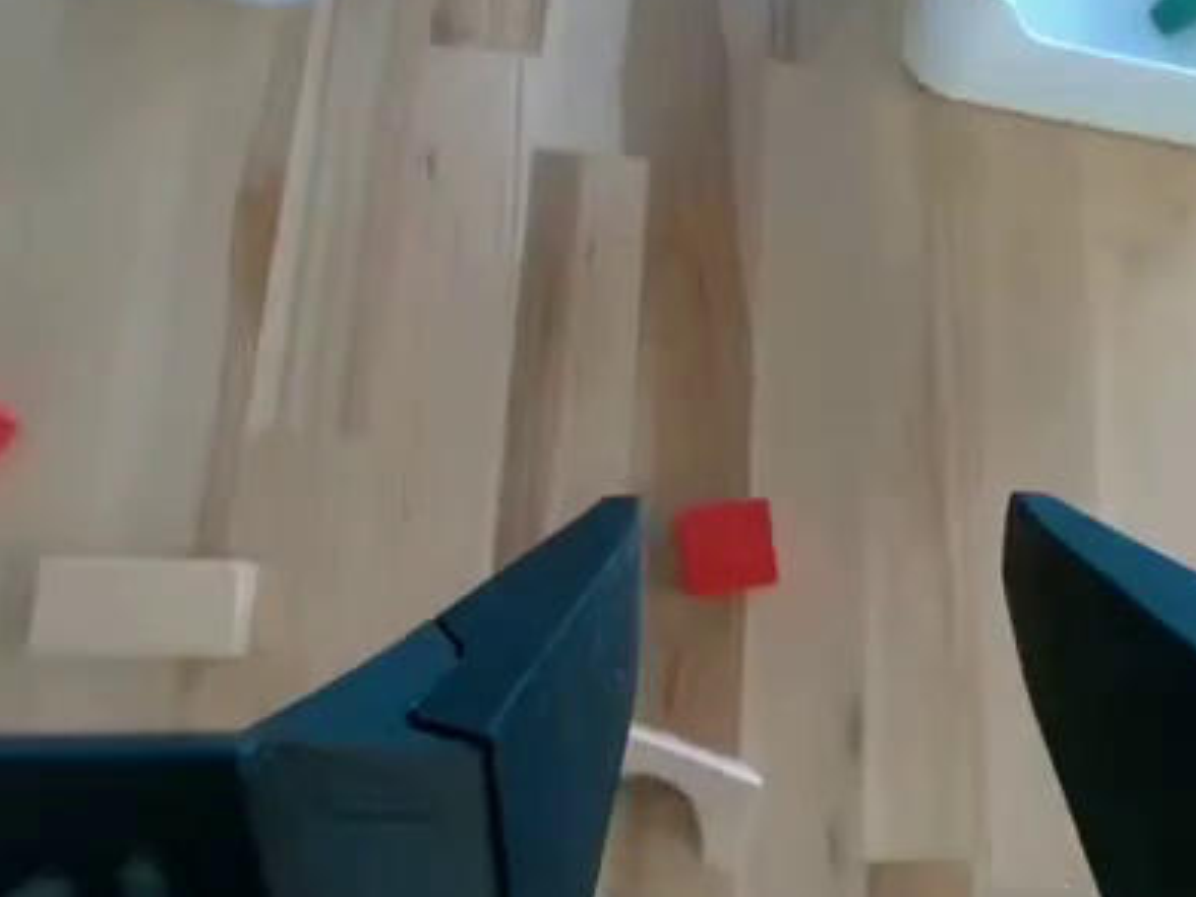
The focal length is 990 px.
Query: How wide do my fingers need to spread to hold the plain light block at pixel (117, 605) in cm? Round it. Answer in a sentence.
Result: Measured across, the plain light block at pixel (117, 605) comes to 3 cm.
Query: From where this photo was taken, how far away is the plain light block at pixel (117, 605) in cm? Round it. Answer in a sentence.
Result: From the lens, the plain light block at pixel (117, 605) is about 31 cm away.
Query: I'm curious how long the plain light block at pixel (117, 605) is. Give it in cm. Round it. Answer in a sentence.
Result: Along its longest axis, the plain light block at pixel (117, 605) measures 6 cm.
